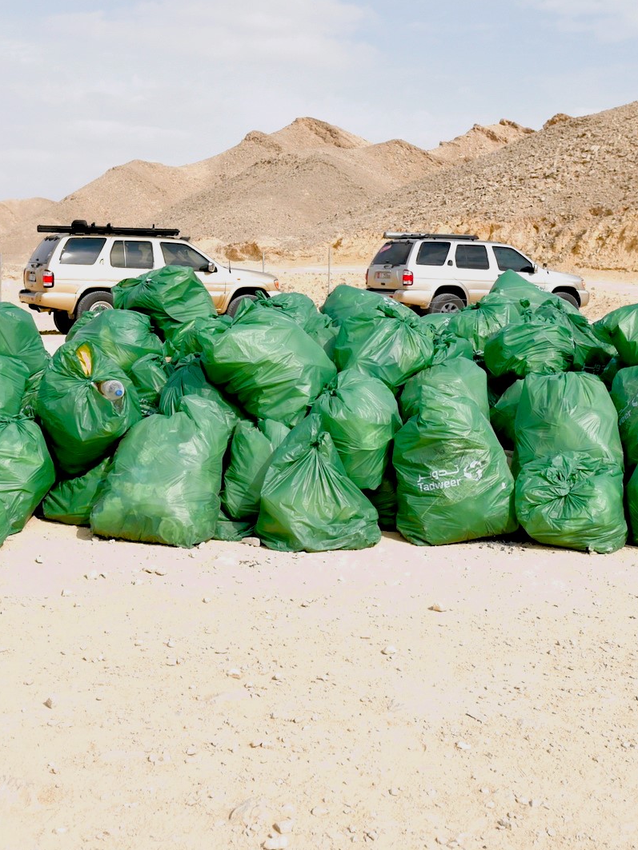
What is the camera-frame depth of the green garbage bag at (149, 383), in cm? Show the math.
Edge pixels: (135, 359), (156, 410)
Real span parallel to the image plane ≈ 32.4 cm
Span in pixels = √((156 − 135)² + (410 − 359)²) = 55 px
Focal length ≈ 1030 px
Depth = focal length × real span ÷ span in pixels = 1030 × 32.4 ÷ 55 = 606.8 cm
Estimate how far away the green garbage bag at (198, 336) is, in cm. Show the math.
Edge pixels: (166, 356), (226, 316)
Real span parallel to the image plane ≈ 41.4 cm
Span in pixels = √((226 − 166)² + (356 − 316)²) = 72 px
Depth = focal length × real span ÷ span in pixels = 1030 × 41.4 ÷ 72 = 592.2 cm
